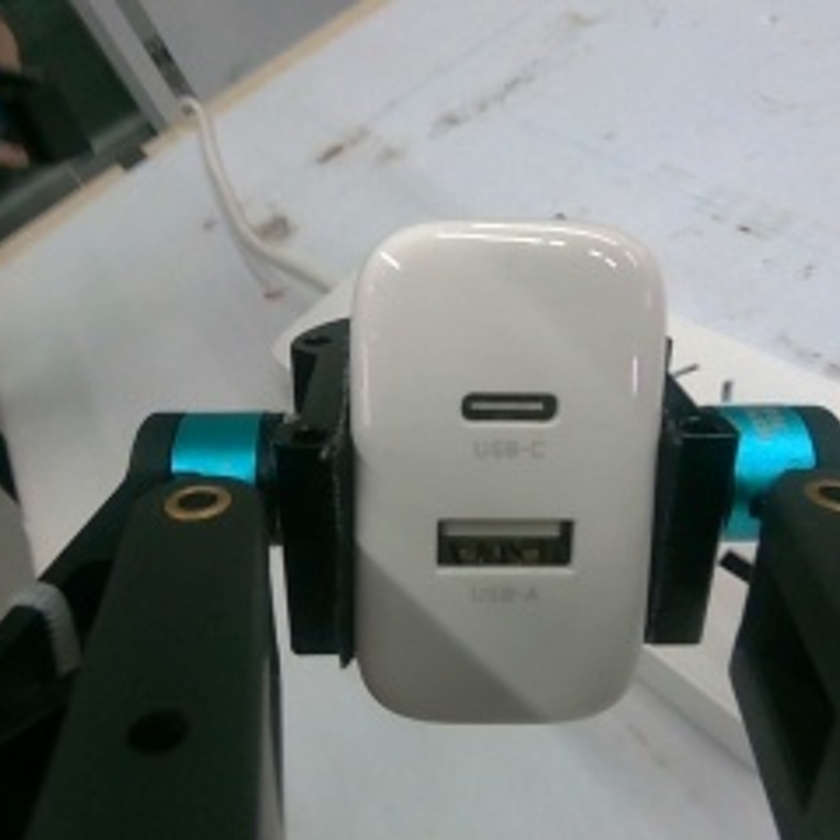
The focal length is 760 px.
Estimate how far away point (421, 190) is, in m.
0.38
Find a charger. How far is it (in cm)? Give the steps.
Location: (509, 309)
Opposite edges: (507, 225), (507, 719)
Size in the image = 719 - 225 = 494 px
Real size ≈ 5.5 cm
Depth = focal length × real size / size in the image = 760 × 5.5 / 494 = 8.5 cm
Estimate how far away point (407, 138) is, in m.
0.41
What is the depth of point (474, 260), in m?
0.08
